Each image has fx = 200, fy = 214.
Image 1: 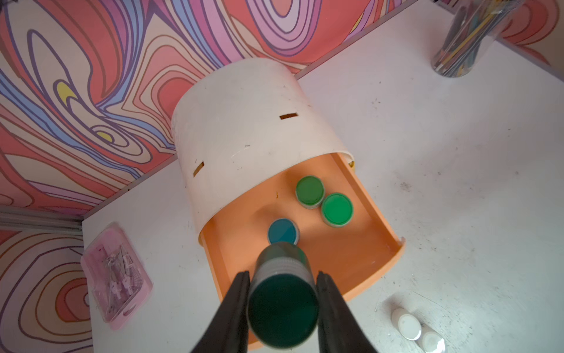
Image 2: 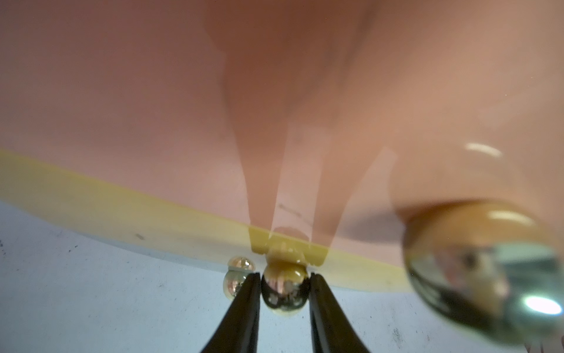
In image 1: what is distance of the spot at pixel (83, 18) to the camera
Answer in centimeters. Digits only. 29.7
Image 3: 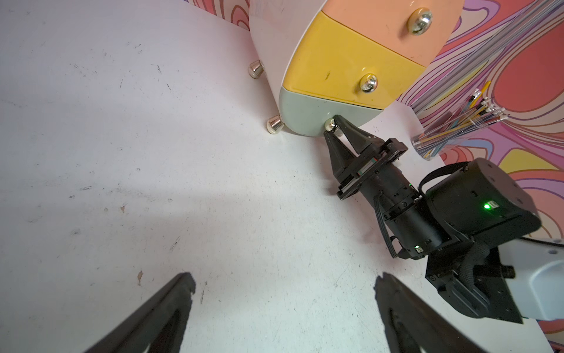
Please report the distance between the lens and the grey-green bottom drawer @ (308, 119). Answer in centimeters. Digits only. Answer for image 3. 29.7
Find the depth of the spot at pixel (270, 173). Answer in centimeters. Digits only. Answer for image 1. 18.7
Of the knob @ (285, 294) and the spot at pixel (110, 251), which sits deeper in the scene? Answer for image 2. spot at pixel (110, 251)
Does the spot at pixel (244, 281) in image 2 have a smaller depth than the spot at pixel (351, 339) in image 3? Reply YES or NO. YES.
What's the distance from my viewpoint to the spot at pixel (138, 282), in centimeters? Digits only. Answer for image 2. 17.1
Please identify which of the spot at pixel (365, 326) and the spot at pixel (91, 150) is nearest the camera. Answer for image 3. spot at pixel (91, 150)
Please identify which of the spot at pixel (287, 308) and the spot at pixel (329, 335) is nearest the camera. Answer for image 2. spot at pixel (329, 335)
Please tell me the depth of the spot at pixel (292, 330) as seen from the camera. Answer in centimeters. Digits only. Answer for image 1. 7.6
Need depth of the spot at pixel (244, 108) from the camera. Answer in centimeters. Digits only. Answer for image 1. 22.1
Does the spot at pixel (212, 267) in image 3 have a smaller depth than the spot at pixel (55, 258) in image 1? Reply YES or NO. YES.
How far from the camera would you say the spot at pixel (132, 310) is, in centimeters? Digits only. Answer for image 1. 41.6
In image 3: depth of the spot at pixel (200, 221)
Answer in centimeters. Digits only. 21.6
